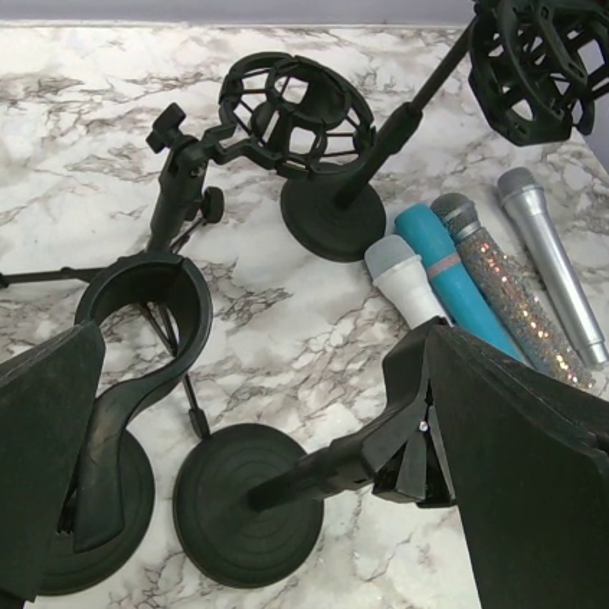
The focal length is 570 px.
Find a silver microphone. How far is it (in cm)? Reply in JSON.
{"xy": [523, 197], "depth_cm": 63.8}
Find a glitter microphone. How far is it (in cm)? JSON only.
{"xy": [539, 336], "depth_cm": 54.5}
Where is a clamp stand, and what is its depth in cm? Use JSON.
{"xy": [248, 497], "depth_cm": 38.7}
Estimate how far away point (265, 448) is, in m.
0.416
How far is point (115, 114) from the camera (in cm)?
52.2
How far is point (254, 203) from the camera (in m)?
0.533
